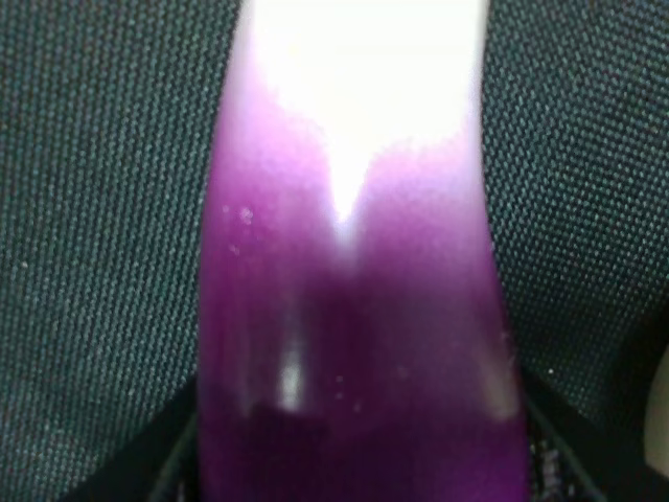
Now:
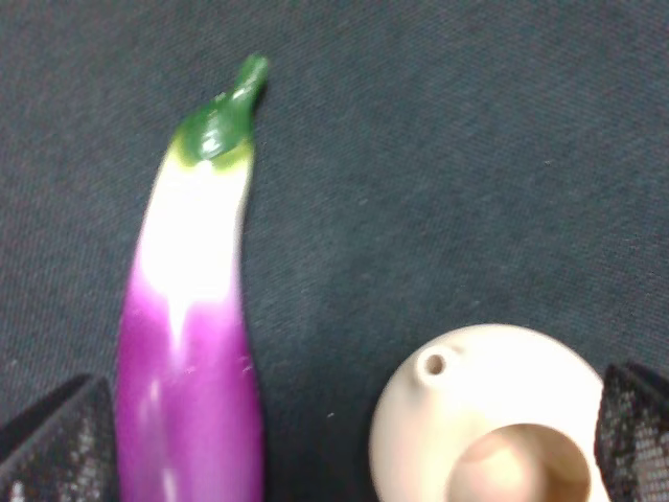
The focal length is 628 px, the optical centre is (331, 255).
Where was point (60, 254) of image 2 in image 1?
[78, 76]
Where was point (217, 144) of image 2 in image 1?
out of view
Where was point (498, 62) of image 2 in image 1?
out of view
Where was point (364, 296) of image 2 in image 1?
[625, 161]
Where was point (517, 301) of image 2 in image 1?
out of view
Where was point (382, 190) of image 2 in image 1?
out of view
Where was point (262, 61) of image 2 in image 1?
out of view
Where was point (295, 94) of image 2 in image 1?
out of view
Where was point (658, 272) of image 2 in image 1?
out of view
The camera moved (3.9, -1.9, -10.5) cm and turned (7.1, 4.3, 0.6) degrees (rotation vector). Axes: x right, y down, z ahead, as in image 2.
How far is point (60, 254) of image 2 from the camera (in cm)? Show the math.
Same point in image 1: (78, 76)
Lens distortion: small
Without the rotation = (78, 76) rotated by (-7.1, -4.3, -0.6) degrees = (28, 156)
Disparity in y = 156 − 254 = -98 px
Pixels from centre = 156 − 255 = -99 px
Depth = (focal length × move down − pixels from centre × move ahead) / disparity = (628 × (-1.9) − (-99) × (-10.5)) / (-98) = (-1193.2 − 1039.5) / (-98) = -2232.7 / (-98) = 22.8 cm
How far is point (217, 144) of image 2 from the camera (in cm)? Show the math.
Same point in image 1: out of view, so can't triangulate
Depth by eye ≈ 20.6 cm
